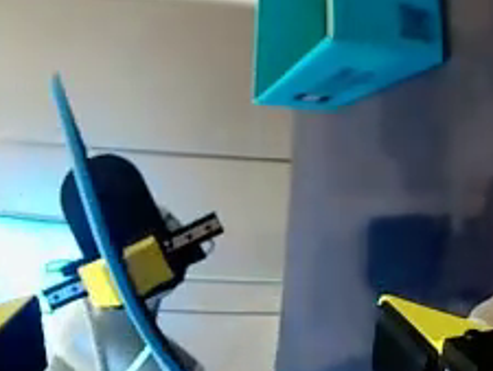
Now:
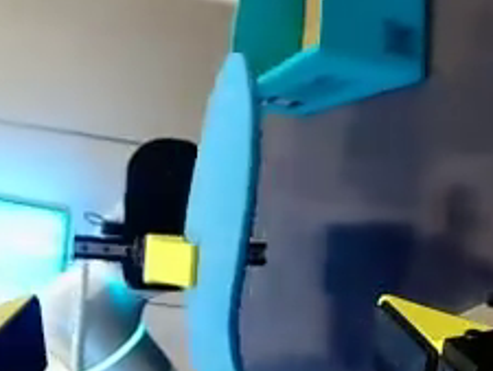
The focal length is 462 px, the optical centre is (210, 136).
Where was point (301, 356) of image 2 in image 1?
[344, 356]
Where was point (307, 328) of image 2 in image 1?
[350, 326]
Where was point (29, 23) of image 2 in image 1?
[58, 45]
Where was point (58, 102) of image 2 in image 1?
[95, 120]
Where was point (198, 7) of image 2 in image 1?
[223, 12]
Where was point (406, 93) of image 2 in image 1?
[428, 77]
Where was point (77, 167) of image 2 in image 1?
hidden
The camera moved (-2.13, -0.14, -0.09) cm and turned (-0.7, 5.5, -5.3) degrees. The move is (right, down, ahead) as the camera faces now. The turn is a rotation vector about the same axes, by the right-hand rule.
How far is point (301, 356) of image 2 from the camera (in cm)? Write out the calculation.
In image 1: (344, 356)
Lens distortion: too large to triangulate
Depth ≈ 64.2 cm
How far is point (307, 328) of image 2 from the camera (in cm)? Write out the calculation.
In image 1: (350, 326)
Lens distortion: too large to triangulate
Depth ≈ 64.7 cm
